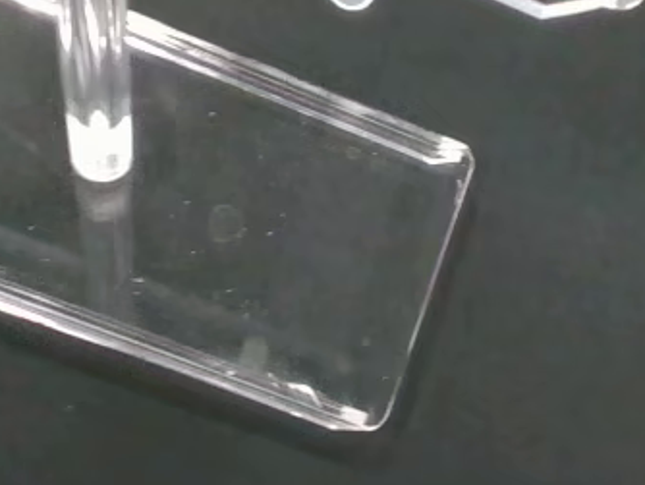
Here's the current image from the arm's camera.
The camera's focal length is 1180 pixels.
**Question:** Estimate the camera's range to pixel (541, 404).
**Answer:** Approximately 33.5 centimetres

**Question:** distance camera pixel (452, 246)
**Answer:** Approximately 35.3 centimetres

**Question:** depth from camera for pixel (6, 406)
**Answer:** Approximately 31.5 centimetres

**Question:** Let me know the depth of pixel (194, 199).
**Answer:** Approximately 34.5 centimetres

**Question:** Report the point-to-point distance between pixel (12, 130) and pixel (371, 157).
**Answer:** Approximately 10.2 centimetres

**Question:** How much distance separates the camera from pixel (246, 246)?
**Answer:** Approximately 34.1 centimetres

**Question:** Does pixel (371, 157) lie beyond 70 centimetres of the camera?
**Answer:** No

